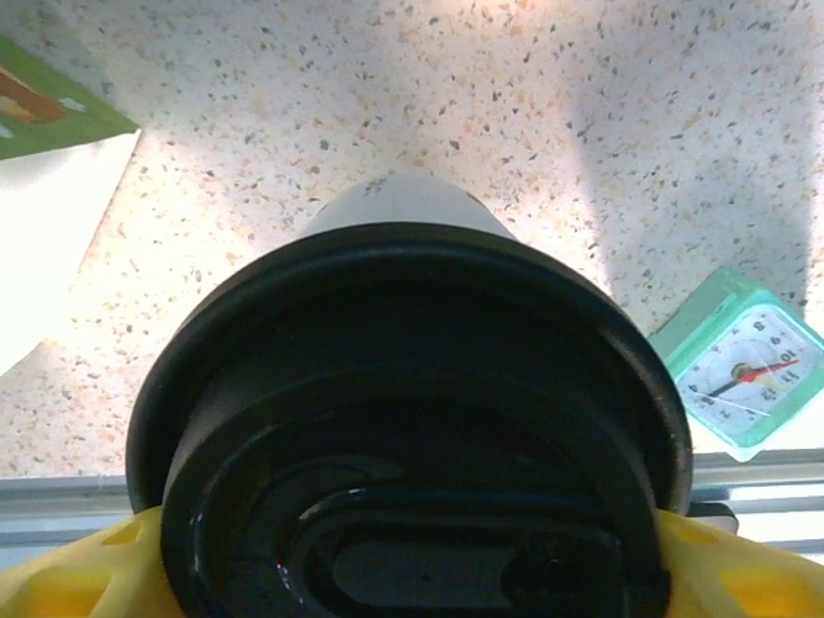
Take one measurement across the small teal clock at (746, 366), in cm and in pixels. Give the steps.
Actual size ≈ 6.5 cm
Edge pixels: (682, 304), (795, 414)
Apparent size = √((795 - 682)² + (414 - 304)²) = 158 px
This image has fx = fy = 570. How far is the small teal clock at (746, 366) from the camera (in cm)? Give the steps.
Depth = focal length × actual size / apparent size = 570 × 6.5 / 158 = 23.4 cm
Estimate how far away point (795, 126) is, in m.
0.219
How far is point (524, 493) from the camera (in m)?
0.071
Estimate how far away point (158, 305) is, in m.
0.246
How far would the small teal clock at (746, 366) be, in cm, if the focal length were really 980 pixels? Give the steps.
Depth = focal length × actual size / apparent size = 980 × 6.5 / 158 = 40.3 cm
